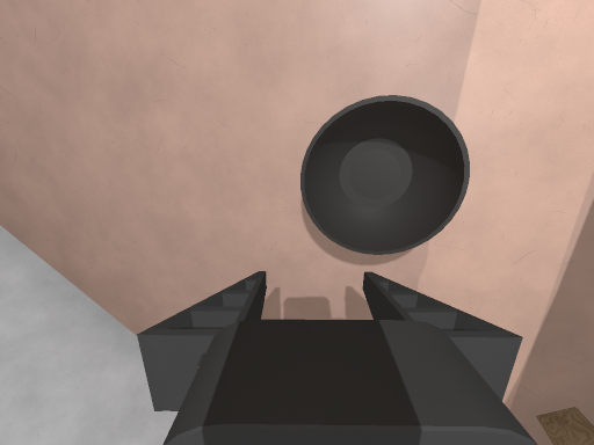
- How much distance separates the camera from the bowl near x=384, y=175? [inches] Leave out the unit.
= 7.6
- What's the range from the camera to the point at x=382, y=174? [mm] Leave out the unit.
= 192
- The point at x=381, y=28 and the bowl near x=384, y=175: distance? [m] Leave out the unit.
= 0.101
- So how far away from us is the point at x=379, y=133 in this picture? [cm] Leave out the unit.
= 17.9
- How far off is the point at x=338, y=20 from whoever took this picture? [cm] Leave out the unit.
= 16.7
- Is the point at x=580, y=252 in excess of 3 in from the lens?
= Yes
